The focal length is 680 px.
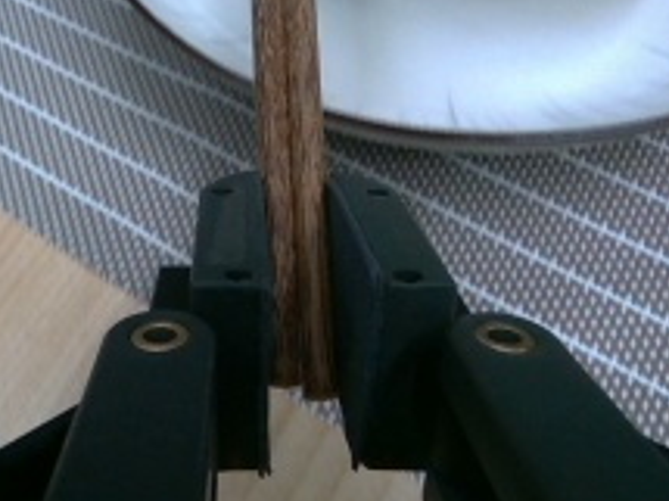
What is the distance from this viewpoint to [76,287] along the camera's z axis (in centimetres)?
13.8

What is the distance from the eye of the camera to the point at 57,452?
65 millimetres

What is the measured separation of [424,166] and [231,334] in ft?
0.285

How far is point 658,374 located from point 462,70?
7.2 centimetres

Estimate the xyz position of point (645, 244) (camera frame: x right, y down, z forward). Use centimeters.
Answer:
(6.2, -0.2, 14.8)

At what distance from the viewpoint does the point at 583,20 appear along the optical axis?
0.159 meters

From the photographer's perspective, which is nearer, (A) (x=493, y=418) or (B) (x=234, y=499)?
(A) (x=493, y=418)

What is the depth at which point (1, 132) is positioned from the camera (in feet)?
0.498

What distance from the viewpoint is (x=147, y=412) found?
60 mm

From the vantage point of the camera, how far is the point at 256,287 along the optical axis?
0.077 metres

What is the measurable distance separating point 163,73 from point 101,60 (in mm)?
17

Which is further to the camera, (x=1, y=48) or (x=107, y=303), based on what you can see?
(x=1, y=48)

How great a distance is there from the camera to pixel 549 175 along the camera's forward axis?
0.153 metres

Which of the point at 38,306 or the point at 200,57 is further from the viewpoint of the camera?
the point at 38,306

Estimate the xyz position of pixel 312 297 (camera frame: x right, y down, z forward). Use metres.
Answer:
(-0.003, 0.007, 0.097)

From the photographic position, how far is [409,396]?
8.1 cm

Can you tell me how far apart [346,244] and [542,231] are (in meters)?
0.070

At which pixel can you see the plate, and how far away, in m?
(225, 23), 0.154 m
